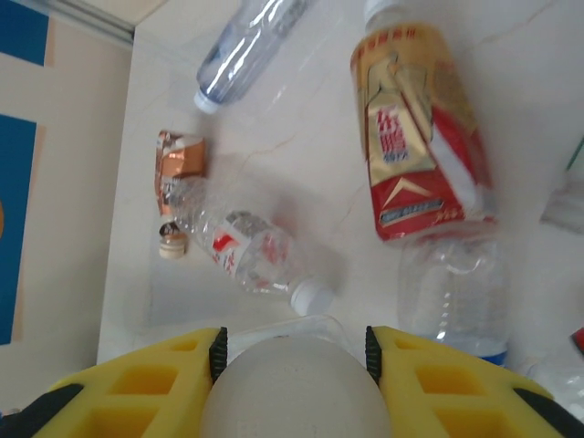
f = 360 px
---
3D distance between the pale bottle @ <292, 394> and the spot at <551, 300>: 20.6 cm
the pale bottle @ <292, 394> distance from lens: 6.9 cm
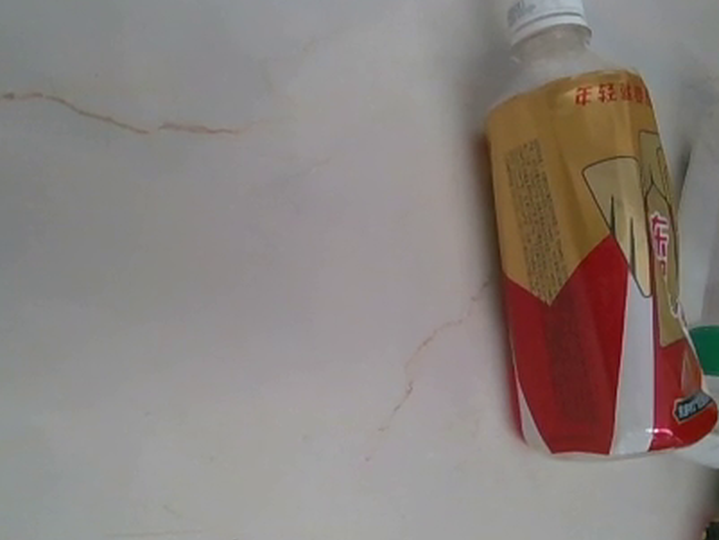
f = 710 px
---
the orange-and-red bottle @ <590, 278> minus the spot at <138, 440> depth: 6.5 cm
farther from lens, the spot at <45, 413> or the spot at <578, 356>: the spot at <578, 356>
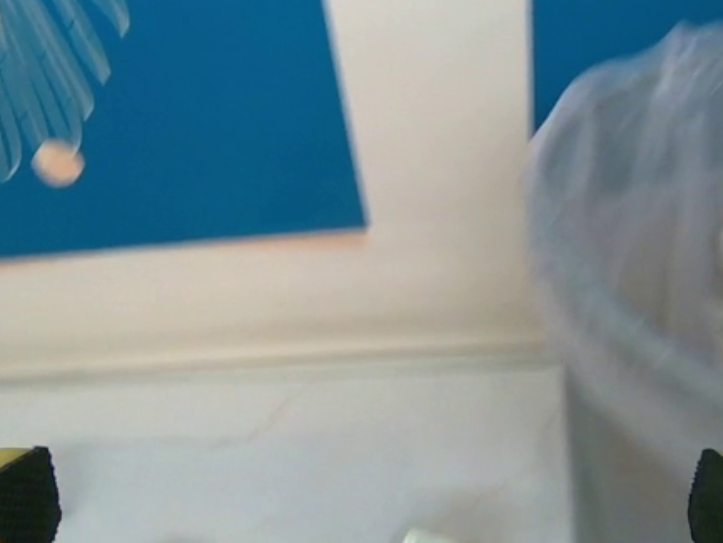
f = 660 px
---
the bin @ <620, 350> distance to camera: 20.0 cm
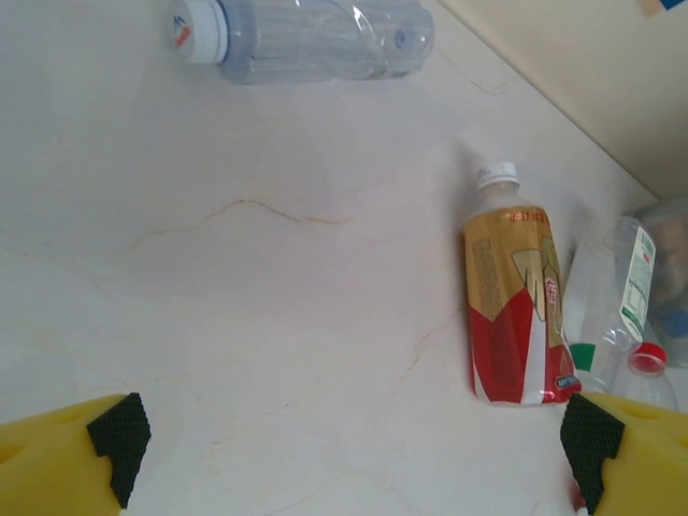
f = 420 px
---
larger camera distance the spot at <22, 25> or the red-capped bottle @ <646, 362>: the red-capped bottle @ <646, 362>
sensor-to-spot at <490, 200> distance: 33.2 cm
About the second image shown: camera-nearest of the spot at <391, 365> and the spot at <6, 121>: the spot at <6, 121>
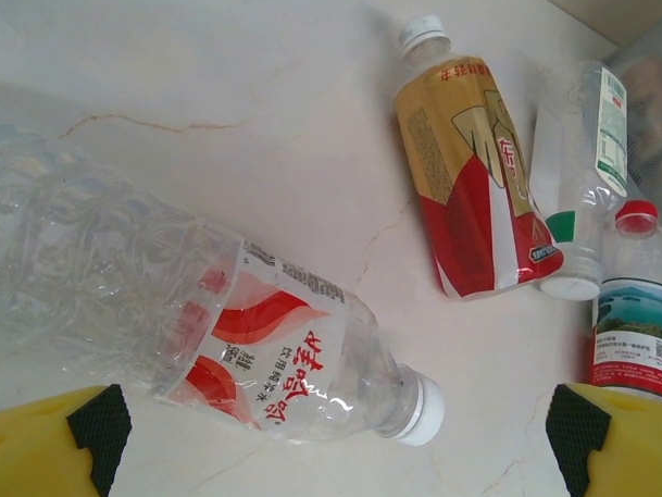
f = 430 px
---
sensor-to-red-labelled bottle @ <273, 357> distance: 13.9 cm
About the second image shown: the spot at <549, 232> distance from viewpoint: 26.3 cm
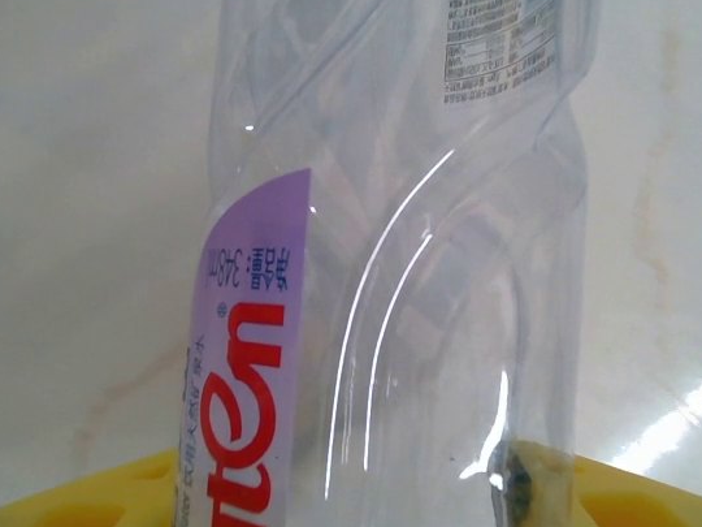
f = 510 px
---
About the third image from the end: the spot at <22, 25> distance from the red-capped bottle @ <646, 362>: 55.8 cm
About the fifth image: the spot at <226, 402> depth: 13.9 cm
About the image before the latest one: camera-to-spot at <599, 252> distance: 30.9 cm
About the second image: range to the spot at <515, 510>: 27.5 cm
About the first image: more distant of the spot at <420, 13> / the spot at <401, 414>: the spot at <420, 13>
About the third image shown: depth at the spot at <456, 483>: 47.7 cm
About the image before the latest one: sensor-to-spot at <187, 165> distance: 20.9 cm
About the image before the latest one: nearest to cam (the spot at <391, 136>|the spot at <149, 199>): the spot at <149, 199>
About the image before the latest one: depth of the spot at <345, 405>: 15.3 cm
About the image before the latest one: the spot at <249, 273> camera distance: 14.2 cm
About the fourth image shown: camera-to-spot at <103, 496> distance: 8.0 cm
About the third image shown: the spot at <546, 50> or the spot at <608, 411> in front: the spot at <608, 411>
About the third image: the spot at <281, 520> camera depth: 47.7 cm
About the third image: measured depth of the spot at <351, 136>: 46.0 cm
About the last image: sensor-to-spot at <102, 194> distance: 12.7 cm
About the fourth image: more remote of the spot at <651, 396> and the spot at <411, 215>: the spot at <651, 396>
